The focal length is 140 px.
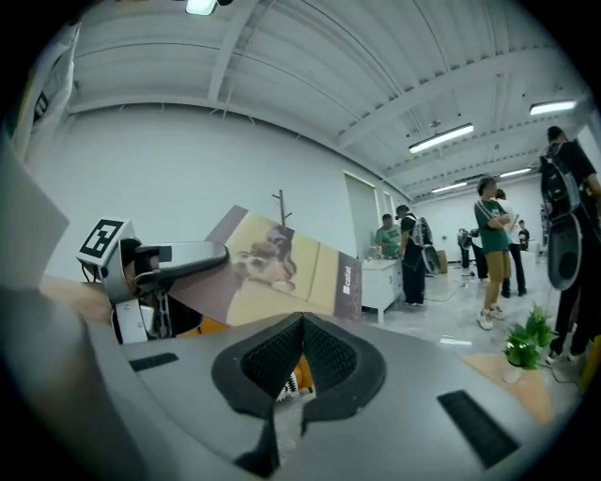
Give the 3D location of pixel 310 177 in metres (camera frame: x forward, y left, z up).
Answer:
(1.923, -0.128, 0.911)

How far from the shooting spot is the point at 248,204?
1.39 m

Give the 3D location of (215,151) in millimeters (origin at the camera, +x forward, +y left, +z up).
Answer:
(1228, 919, 951)

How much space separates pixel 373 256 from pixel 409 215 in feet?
3.11

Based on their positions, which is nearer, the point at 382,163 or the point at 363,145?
the point at 363,145

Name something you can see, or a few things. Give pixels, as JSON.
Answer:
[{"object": "book", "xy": [283, 272]}]

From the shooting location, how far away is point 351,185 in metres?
2.70

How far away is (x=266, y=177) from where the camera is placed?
60.48 inches

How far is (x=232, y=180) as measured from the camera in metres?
1.31

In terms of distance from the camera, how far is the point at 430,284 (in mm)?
2594

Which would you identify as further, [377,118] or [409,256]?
[409,256]

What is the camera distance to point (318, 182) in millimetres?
2004

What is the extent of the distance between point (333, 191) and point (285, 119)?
50.03 inches

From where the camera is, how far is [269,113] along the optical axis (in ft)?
4.65

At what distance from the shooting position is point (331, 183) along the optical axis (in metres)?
2.16

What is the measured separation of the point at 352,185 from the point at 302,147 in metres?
1.34

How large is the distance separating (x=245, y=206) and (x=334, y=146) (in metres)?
1.80

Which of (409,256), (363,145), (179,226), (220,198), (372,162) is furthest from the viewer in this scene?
(372,162)
